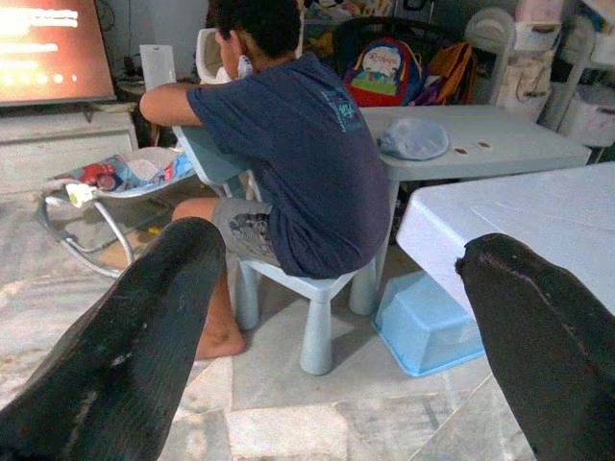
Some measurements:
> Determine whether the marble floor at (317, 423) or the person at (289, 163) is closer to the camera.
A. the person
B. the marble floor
A
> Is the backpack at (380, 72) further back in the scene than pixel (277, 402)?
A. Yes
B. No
A
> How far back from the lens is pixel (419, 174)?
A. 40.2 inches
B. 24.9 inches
A
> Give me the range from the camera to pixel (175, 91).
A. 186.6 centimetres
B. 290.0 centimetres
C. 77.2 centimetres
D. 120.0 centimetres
C
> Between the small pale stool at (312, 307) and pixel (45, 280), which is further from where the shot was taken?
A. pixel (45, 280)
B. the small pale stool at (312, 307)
A
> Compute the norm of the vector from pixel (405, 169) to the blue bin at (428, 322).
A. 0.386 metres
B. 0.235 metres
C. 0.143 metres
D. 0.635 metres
A
